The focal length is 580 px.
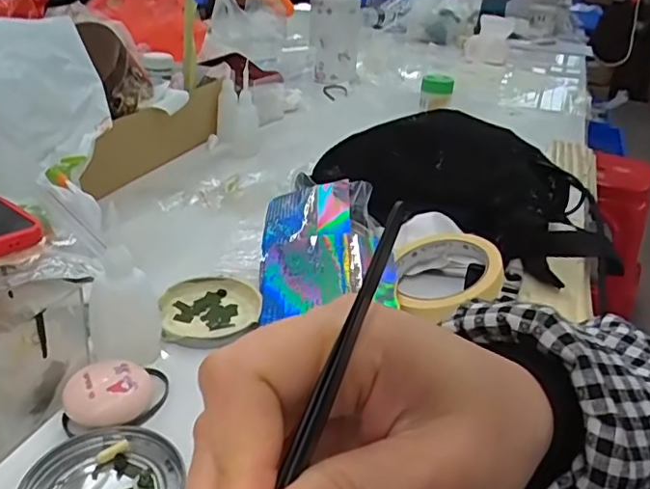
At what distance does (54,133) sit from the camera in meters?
0.490

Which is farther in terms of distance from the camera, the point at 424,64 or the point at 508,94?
the point at 424,64

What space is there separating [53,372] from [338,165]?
0.429 meters

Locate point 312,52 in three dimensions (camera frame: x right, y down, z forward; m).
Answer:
(-0.024, -0.377, 1.135)

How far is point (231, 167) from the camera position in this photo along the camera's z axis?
782mm

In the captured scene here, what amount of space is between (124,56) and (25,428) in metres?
0.420

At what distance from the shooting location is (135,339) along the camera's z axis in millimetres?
382

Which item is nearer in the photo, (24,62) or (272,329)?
(272,329)

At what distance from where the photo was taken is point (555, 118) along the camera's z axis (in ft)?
3.459

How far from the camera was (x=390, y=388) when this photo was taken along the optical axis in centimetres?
15.3

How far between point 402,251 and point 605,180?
1.480 m

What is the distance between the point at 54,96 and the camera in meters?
0.478

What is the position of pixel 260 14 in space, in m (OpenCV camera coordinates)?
(-0.158, -0.565, 1.423)

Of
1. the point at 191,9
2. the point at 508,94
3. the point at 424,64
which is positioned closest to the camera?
the point at 191,9

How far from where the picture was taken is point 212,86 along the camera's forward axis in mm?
777

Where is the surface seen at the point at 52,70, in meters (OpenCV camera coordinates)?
(-0.228, -0.145, 0.483)

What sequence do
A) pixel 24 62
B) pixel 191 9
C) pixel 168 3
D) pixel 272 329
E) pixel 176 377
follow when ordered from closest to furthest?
1. pixel 272 329
2. pixel 176 377
3. pixel 24 62
4. pixel 191 9
5. pixel 168 3

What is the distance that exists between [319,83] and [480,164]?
633 mm

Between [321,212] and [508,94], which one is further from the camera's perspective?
[508,94]

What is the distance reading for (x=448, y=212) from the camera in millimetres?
552

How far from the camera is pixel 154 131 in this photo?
663 mm

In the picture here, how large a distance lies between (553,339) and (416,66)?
1900mm

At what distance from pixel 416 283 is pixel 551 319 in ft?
0.984
